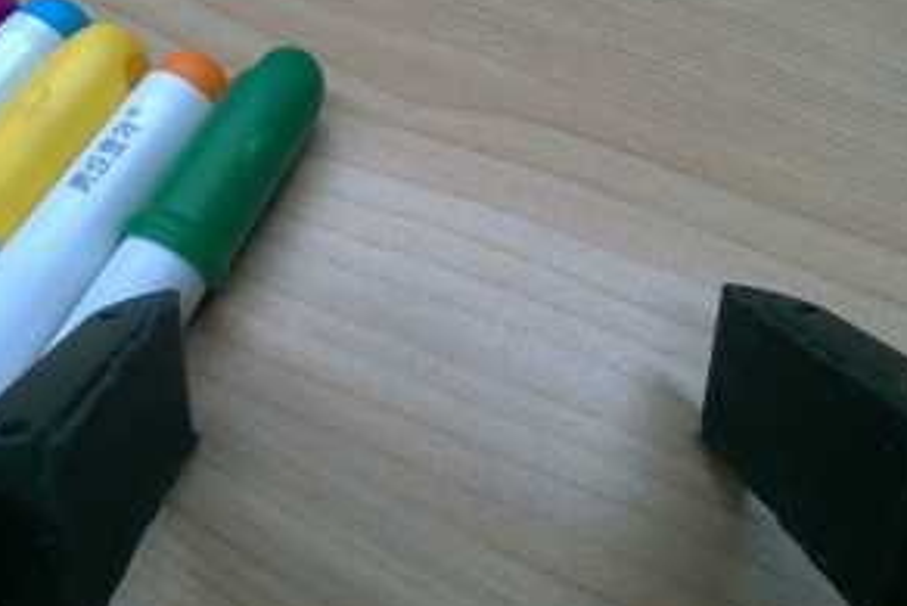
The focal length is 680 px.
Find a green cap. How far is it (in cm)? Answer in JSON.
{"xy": [200, 209], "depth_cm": 9.2}
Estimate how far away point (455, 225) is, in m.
0.121
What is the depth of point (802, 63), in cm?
14.0
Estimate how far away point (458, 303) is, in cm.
11.3
